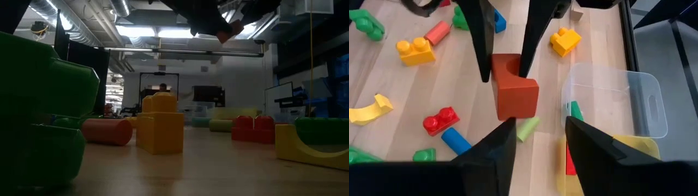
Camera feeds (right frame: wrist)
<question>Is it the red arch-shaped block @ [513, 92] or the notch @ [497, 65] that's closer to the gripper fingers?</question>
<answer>red arch-shaped block</answer>
